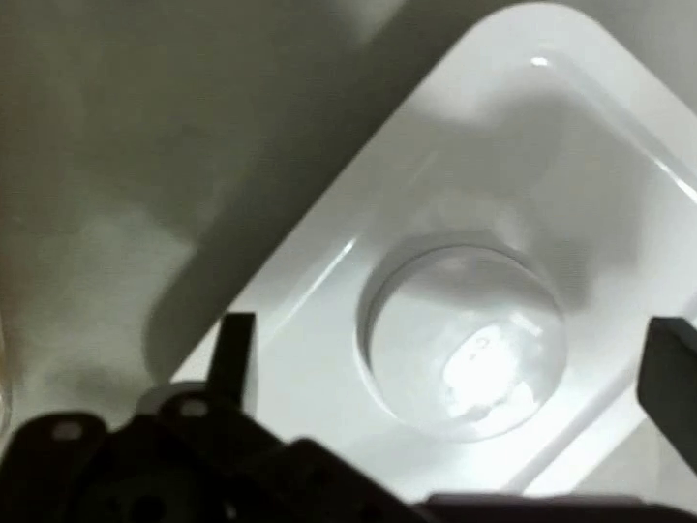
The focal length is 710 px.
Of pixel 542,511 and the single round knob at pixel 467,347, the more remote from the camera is the single round knob at pixel 467,347.
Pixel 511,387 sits 0.215 m from the camera.
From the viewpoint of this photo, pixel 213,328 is 0.215 m away.
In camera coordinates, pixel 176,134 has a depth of 0.209 m.
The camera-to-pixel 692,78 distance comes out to 0.209 m.
